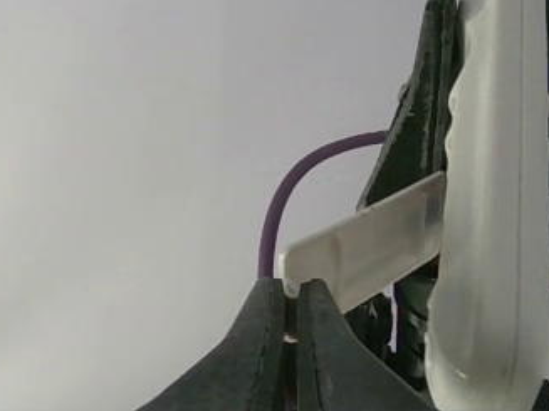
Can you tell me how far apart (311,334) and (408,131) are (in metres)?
0.117

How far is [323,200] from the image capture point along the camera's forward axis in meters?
0.689

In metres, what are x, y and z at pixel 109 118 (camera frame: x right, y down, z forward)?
(-0.160, -0.085, 0.712)

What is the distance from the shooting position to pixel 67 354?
0.791 meters

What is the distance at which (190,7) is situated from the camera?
667 mm

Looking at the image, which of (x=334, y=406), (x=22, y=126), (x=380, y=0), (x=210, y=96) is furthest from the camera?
(x=22, y=126)

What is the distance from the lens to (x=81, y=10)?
0.689 meters

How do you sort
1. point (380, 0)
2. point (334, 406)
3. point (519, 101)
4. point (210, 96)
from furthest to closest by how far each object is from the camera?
point (210, 96), point (380, 0), point (519, 101), point (334, 406)

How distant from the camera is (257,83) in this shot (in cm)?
67.3

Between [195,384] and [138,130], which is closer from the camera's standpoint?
[195,384]

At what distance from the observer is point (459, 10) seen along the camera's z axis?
0.200 metres

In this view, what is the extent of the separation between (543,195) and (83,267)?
66.9cm

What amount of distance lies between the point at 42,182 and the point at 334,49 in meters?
0.326

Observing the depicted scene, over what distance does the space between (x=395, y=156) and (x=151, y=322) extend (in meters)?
0.581

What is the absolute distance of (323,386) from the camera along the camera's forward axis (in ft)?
0.294

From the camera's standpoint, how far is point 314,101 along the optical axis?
2.185 feet

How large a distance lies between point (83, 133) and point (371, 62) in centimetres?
29.1

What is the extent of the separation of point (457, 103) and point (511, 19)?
24 mm

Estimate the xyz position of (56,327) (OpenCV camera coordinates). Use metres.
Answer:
(-0.234, 0.131, 0.786)

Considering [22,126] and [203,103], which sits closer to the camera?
[203,103]

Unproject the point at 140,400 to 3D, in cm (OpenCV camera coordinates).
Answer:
(-14.4, 20.9, 78.5)

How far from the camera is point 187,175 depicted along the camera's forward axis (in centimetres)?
71.0

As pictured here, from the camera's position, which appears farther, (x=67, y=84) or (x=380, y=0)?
(x=67, y=84)
